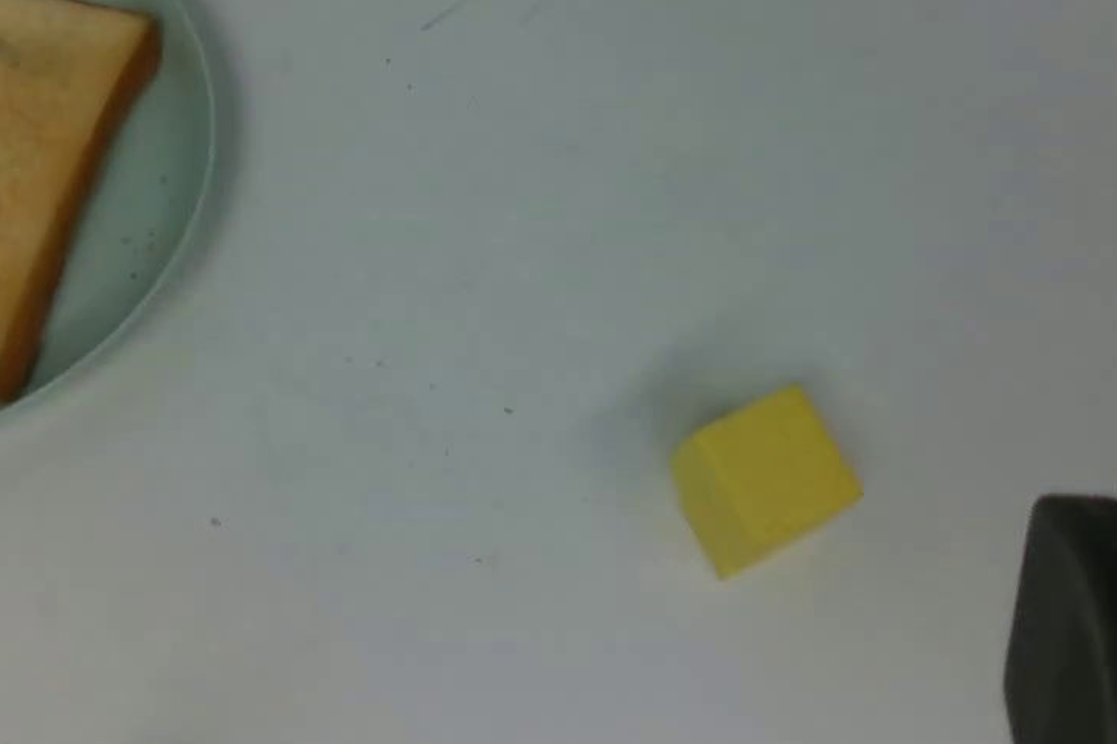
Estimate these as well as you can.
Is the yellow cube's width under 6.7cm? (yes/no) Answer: yes
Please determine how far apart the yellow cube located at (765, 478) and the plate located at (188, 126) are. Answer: 19.2cm
